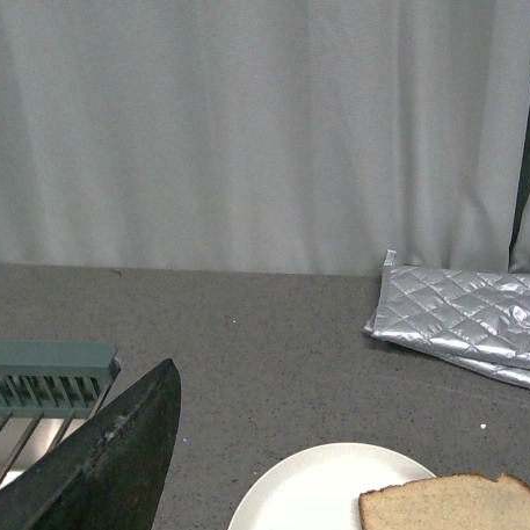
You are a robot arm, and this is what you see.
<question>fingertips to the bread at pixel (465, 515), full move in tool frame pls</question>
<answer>right 9.2 centimetres, then down 23.9 centimetres, then forward 12.2 centimetres</answer>
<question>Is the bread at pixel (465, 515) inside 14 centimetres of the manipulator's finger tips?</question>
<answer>no</answer>
